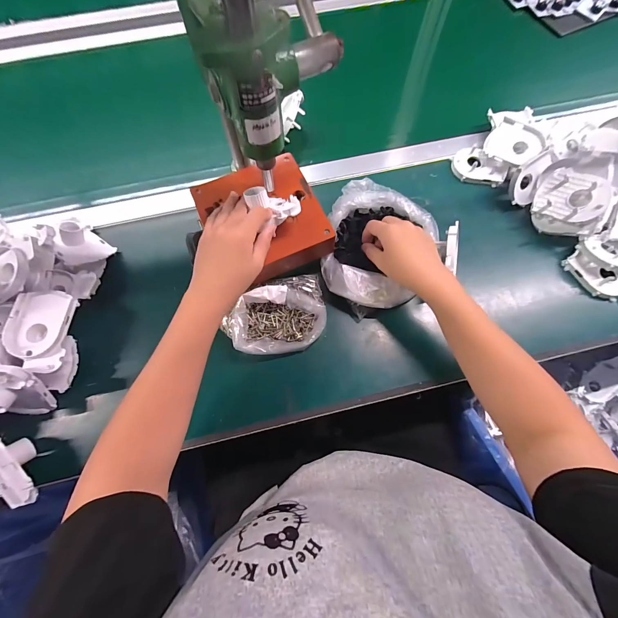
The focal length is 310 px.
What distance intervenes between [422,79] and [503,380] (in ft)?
2.99

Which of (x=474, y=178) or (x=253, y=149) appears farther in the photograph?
(x=474, y=178)

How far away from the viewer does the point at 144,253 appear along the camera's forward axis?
47.0cm

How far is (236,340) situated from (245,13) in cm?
30.6

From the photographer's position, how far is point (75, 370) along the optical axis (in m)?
0.40

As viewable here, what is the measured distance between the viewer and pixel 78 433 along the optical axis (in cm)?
38.5

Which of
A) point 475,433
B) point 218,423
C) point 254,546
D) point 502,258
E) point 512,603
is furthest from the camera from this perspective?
point 475,433

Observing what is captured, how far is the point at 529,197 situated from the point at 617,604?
480 millimetres

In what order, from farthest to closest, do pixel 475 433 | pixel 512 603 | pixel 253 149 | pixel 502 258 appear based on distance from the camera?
1. pixel 475 433
2. pixel 502 258
3. pixel 253 149
4. pixel 512 603

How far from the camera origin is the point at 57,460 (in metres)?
0.39

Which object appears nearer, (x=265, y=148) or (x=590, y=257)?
(x=265, y=148)

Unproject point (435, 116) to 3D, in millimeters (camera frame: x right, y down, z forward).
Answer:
(389, -591, 936)

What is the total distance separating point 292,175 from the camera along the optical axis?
0.42 metres

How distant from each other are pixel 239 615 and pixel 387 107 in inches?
48.38

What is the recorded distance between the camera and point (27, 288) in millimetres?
387

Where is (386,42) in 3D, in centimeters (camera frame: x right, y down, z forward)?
(22.9, -78.6, 89.9)

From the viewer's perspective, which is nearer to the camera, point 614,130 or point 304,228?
point 304,228

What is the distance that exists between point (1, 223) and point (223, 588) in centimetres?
54.2

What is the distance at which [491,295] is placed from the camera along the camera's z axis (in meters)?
0.43

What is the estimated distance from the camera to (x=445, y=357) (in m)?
0.40

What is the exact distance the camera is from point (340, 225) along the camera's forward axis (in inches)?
17.32

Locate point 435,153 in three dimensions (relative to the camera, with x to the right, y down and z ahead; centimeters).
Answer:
(21.3, -26.2, 51.2)

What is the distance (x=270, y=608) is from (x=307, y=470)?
0.575 feet
